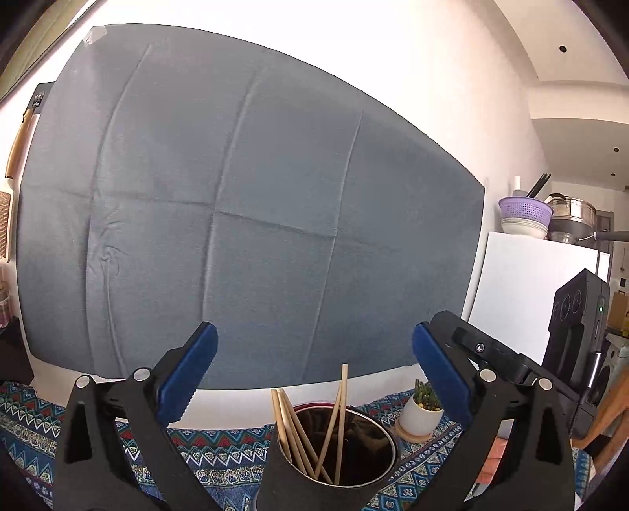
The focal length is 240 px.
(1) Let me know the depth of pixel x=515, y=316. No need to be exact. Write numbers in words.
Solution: fifty-eight centimetres
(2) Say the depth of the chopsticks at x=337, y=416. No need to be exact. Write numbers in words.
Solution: twenty centimetres
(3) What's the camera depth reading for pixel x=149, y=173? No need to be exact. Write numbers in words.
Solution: twenty-six centimetres
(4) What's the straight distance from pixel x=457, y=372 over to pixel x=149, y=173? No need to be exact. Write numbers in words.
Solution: thirty-seven centimetres
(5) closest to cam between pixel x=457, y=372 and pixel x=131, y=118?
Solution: pixel x=457, y=372
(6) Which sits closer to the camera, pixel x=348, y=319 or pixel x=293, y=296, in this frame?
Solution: pixel x=293, y=296
